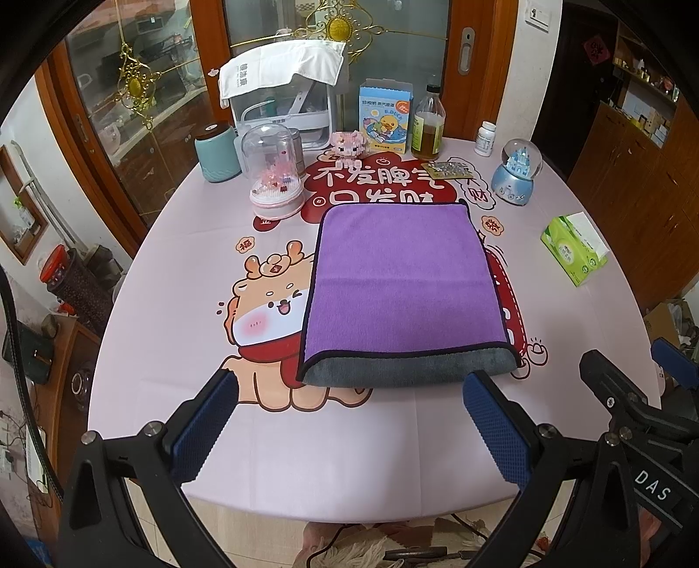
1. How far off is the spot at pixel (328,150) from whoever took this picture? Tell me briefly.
Roughly 24.7 in from the viewpoint.
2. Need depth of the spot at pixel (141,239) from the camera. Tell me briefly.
That's 42.9 in.
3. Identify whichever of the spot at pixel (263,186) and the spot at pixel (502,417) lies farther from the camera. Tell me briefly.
the spot at pixel (263,186)
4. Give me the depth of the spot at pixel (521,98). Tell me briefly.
21.0 in from the camera.
